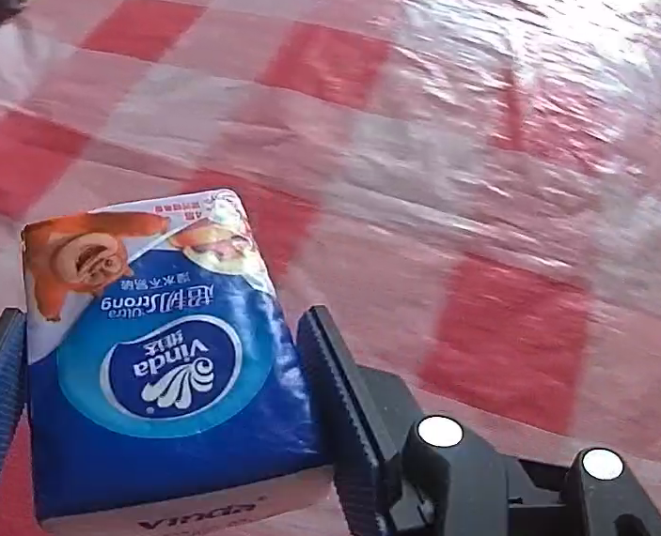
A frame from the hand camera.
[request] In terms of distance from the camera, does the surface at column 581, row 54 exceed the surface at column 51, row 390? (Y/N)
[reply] Y
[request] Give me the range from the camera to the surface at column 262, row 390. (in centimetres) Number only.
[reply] 9.9
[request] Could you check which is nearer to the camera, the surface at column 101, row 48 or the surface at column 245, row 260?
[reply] surface at column 245, row 260
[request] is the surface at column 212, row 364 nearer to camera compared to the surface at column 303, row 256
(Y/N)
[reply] Y
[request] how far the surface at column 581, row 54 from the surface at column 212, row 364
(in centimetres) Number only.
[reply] 27.6
